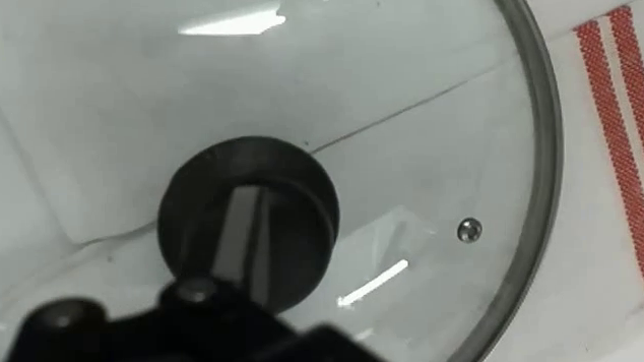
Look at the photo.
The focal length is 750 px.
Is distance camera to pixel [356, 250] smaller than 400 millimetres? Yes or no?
yes
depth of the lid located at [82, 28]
It's about 25.9 centimetres away.
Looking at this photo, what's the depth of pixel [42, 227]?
About 27.7 centimetres.
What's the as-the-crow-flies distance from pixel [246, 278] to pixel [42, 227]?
approx 17.7 centimetres
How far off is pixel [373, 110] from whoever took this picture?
Around 28.5 centimetres.
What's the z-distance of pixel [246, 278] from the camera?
Roughly 12.5 centimetres from the viewpoint.
